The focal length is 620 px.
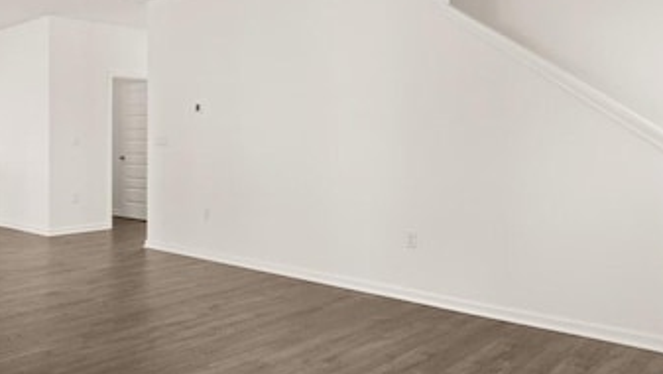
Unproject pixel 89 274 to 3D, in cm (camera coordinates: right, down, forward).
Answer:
(-215, 78, 530)

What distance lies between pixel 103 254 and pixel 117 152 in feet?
11.1

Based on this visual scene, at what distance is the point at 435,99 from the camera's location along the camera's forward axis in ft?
15.3

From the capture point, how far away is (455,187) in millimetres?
4637

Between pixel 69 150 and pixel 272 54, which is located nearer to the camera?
pixel 272 54

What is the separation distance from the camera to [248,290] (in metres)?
4.99

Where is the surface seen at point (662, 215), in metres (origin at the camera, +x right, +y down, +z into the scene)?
(1.90, 0.15, 3.94)

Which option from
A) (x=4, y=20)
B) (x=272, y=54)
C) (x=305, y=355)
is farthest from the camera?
(x=4, y=20)

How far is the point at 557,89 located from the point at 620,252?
1.08 metres

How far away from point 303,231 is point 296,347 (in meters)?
1.81

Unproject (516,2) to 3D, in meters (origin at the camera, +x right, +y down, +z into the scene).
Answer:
(1.52, -1.55, 5.33)

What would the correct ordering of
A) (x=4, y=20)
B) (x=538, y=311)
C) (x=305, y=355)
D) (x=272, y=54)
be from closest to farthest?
1. (x=305, y=355)
2. (x=538, y=311)
3. (x=272, y=54)
4. (x=4, y=20)

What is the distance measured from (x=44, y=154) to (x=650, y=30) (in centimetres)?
644

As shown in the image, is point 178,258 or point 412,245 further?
point 178,258

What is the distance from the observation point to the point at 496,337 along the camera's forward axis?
4.08 meters

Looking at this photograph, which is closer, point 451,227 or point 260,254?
point 451,227

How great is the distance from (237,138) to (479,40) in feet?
8.03

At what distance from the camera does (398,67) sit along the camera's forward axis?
481 cm

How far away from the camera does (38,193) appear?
743 centimetres

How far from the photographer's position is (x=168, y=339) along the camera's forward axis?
3727mm

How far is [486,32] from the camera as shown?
4.39 metres

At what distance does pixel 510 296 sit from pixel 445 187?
2.77 ft

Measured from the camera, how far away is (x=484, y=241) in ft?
15.0
